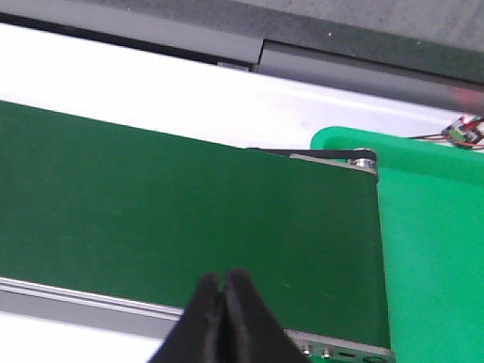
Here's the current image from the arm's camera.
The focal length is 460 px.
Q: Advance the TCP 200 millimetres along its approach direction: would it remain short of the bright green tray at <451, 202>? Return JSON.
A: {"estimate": true}
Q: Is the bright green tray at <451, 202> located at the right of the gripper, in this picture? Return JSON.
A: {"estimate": true}
